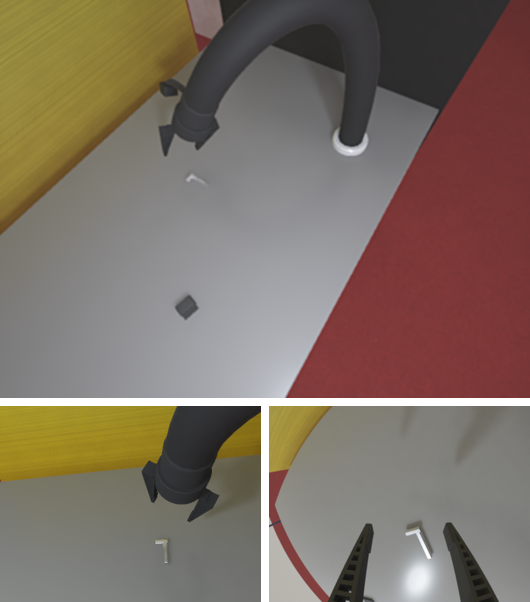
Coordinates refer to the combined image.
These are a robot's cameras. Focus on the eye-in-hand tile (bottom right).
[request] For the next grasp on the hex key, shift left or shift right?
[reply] right
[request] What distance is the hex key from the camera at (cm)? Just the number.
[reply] 19.6
